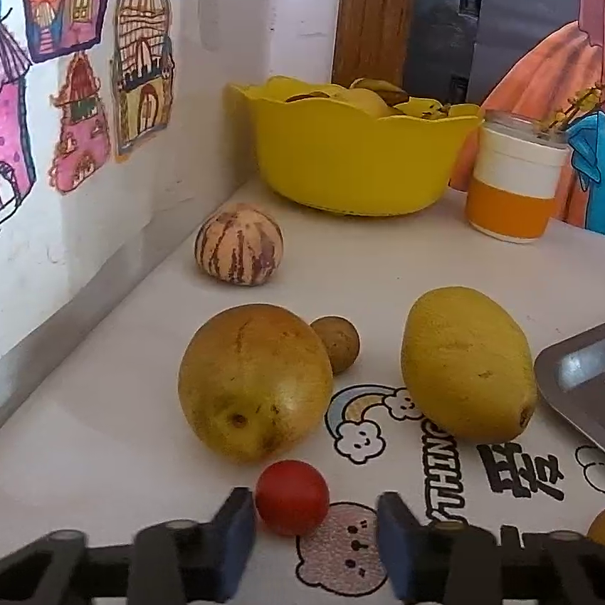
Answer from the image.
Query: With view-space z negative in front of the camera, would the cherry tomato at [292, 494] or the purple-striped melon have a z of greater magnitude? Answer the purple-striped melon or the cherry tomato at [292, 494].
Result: the purple-striped melon
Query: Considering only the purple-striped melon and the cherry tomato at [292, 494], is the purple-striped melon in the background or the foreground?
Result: the background
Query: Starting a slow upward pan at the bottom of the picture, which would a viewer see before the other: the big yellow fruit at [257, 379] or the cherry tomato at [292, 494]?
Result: the cherry tomato
